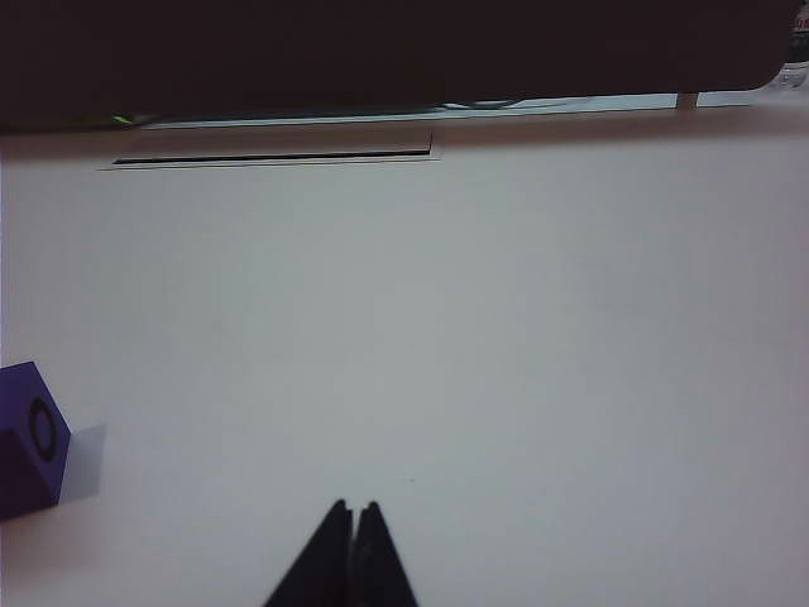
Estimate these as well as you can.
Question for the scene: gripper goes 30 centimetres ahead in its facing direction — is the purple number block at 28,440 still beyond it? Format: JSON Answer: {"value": false}
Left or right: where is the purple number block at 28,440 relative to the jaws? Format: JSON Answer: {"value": "left"}
